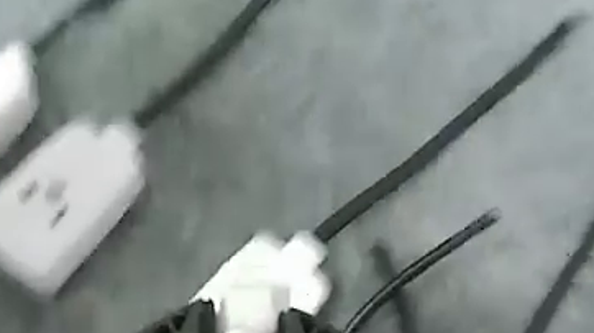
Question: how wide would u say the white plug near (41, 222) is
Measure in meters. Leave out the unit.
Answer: 0.033

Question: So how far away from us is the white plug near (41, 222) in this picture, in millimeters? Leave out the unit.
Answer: 219

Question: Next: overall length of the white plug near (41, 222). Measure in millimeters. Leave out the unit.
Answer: 60

